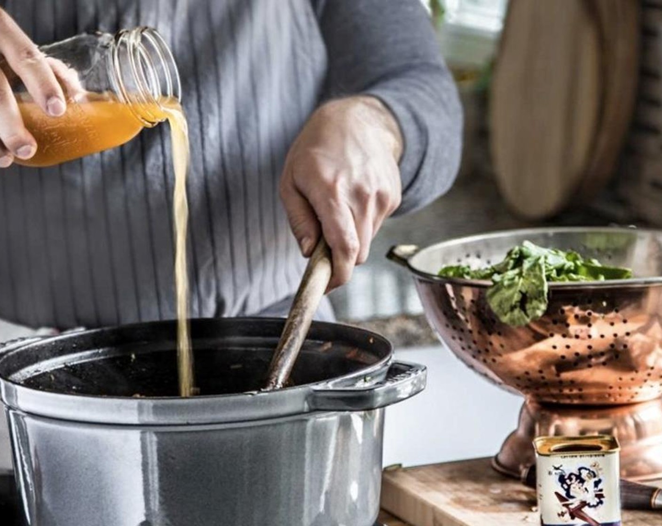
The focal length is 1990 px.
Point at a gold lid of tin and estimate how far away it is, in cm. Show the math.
Position in the image: (576, 445)
Endpoints: (533, 446), (618, 444)
Size in the image = sqrt((618 - 533)^2 + (446 - 444)^2) = 85 px
Real size: about 6.8 cm
Distance = focal length * real size / size in the image = 1990 * 6.8 / 85 = 159.2 cm
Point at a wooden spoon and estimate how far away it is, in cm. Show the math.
Position in the image: (300, 315)
Endpoints: (272, 390), (326, 241)
Size in the image = sqrt((326 - 272)^2 + (390 - 241)^2) = 158 px
Real size: about 12.7 cm
Distance = focal length * real size / size in the image = 1990 * 12.7 / 158 = 160.0 cm
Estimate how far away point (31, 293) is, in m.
2.024
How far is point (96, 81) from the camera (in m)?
1.665
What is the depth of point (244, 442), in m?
1.415
